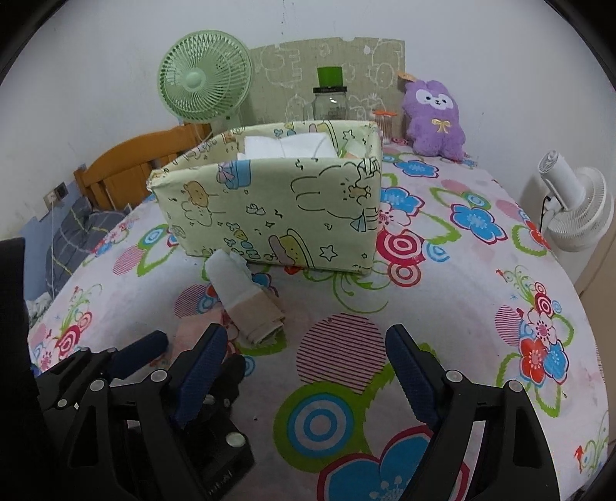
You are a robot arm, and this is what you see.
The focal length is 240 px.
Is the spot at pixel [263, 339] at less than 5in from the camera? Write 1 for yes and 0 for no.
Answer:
0
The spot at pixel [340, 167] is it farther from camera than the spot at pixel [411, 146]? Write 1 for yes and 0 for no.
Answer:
0
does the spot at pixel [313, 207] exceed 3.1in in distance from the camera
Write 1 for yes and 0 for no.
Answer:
1
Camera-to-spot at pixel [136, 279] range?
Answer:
The camera is 8.7in from the spot at pixel [136, 279].
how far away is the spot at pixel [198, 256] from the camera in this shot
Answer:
Roughly 9.3in from the viewpoint.
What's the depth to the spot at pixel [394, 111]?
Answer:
19.1in.
